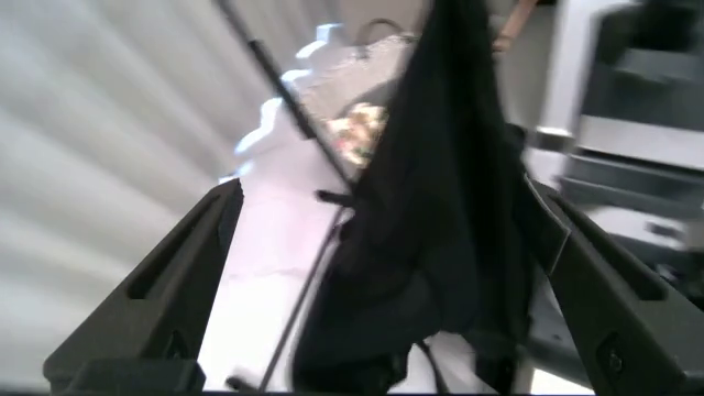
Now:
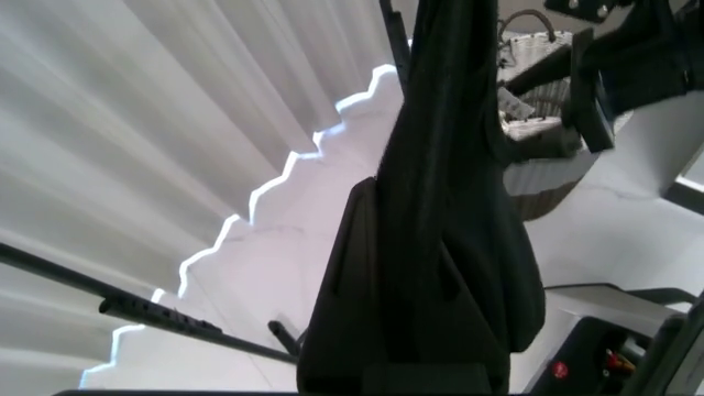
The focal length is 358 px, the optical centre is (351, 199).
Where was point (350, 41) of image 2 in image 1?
[232, 83]
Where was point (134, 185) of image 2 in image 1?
[29, 285]
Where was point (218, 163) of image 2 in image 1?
[125, 235]
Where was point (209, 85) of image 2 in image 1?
[92, 157]
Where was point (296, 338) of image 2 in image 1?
[257, 386]
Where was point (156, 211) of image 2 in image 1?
[65, 307]
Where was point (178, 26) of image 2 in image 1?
[39, 105]
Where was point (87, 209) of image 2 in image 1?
out of view
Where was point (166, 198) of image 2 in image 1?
[74, 289]
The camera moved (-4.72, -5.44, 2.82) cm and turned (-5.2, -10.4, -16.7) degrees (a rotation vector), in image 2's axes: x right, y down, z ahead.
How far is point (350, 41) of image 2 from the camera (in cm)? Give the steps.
In image 1: (232, 83)
Lens distortion: small
Corrected for the turn = (232, 83) rotated by (5.2, 10.4, 16.7) degrees = (339, 30)
Parallax in x = 339 - 350 = -11 px
Pixels from centre = 339 - 351 = -12 px
Depth = (focal length · move right - pixels from centre · move ahead) / parallax = (358 · (-4.72) - (-12) · 2.82) / (-11) = (-1689.76 - (-33.84)) / (-11) = -1655.92 / (-11) = 150.5 cm
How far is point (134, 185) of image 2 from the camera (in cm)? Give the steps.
In image 1: (29, 285)
Lens distortion: small
Corrected for the turn = (29, 285) rotated by (5.2, 10.4, 16.7) degrees = (127, 169)
Parallax in y = 169 - 185 = -16 px
Pixels from centre = 169 - 199 = -30 px
Depth = (focal length · move down - pixels from centre · move ahead) / parallax = (358 · (-5.44) - (-30) · 2.82) / (-16) = (-1947.52 - (-84.6)) / (-16) = -1862.92 / (-16) = 116.4 cm
